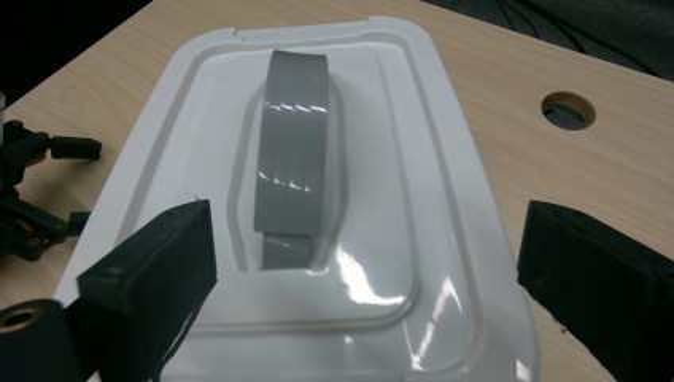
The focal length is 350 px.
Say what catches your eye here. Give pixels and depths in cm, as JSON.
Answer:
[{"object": "handle", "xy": [293, 136], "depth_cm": 15.9}, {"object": "lid", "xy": [414, 159], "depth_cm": 18.9}]

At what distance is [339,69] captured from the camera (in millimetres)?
230

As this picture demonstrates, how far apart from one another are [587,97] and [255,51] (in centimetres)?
32.8

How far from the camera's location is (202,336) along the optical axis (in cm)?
15.9

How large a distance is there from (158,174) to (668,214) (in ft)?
1.27

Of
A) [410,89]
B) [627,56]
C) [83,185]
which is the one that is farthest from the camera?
[627,56]

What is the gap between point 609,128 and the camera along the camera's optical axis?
1.077 feet

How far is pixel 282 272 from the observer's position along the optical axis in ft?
0.56

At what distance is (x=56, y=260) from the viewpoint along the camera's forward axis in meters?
0.32

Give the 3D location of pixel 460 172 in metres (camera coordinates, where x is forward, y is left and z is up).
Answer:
(0.174, -0.063, 0.009)

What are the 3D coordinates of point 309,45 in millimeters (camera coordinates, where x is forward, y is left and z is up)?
(242, 19, 102)

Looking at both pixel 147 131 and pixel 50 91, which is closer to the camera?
pixel 147 131

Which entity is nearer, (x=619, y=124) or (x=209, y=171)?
(x=209, y=171)

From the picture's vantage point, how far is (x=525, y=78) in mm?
366

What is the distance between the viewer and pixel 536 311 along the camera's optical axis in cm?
26.0

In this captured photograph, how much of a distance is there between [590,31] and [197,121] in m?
1.54

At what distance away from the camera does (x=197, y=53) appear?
0.24 m

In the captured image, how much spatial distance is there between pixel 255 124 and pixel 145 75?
29.8 centimetres
